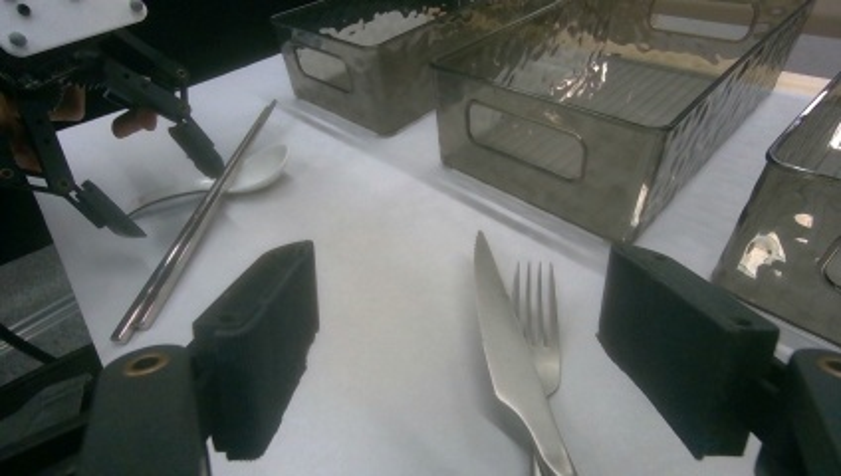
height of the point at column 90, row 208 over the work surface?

4.9cm

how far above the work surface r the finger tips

10.1cm

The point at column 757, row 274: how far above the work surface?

2.2cm

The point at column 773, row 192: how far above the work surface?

6.5cm

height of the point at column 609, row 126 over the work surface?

7.3cm

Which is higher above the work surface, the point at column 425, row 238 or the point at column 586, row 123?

The point at column 586, row 123

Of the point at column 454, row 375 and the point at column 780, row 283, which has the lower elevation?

The point at column 454, row 375

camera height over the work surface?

18.3cm

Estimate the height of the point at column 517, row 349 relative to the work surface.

1.5cm

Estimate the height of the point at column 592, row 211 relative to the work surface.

1.8cm

